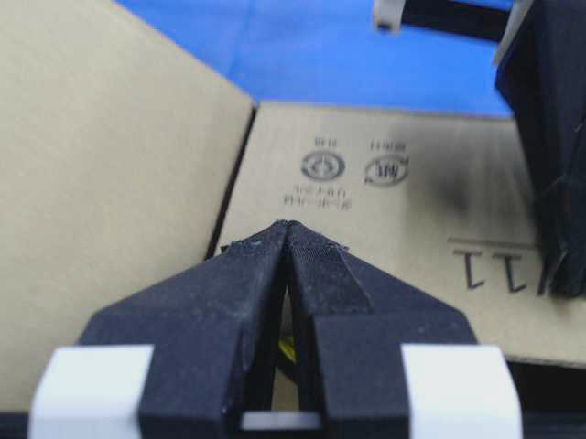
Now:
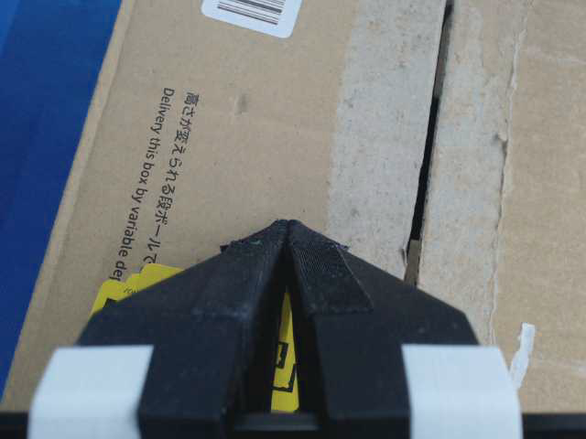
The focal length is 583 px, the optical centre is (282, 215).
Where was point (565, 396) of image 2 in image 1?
out of view
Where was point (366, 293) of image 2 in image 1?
on the gripper
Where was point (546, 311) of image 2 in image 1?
out of view
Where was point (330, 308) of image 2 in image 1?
on the gripper
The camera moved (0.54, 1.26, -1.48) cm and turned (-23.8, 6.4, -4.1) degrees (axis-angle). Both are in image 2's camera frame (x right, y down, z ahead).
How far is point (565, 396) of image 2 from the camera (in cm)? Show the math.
In image 1: out of view, so can't triangulate
Estimated depth ≈ 17.0 cm
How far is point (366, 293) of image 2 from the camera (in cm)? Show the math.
In image 1: it moves with the camera, so can't triangulate
Estimated depth ≈ 9.1 cm
